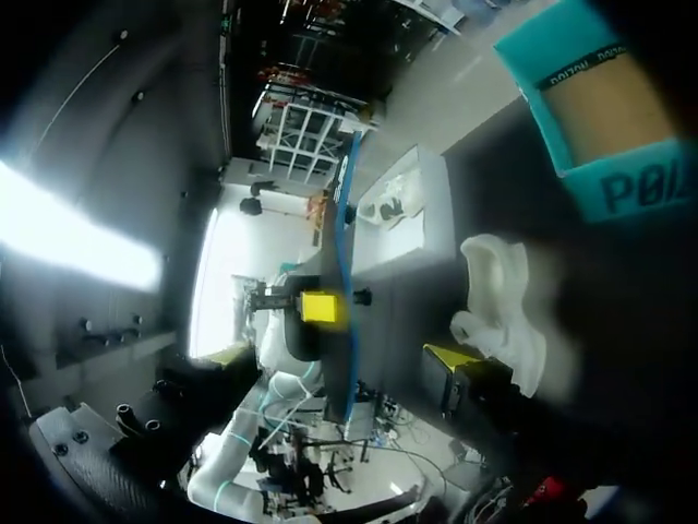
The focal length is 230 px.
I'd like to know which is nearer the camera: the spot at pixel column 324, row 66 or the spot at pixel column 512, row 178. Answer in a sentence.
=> Weighing the spot at pixel column 324, row 66 against the spot at pixel column 512, row 178 for camera distance, the nearer is the spot at pixel column 512, row 178.
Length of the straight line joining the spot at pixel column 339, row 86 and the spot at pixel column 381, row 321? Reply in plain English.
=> Straight-line distance, the spot at pixel column 339, row 86 to the spot at pixel column 381, row 321: 347.1 centimeters.
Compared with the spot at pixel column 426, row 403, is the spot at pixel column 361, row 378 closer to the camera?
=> no
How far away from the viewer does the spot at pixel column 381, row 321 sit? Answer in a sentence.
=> The spot at pixel column 381, row 321 sits 73.7 centimeters from the camera.
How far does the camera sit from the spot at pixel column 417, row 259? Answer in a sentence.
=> In camera coordinates, the spot at pixel column 417, row 259 has a depth of 51.8 centimeters.
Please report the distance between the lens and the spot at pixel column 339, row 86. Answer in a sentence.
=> The estimated depth of the spot at pixel column 339, row 86 from the camera is 272.1 centimeters.
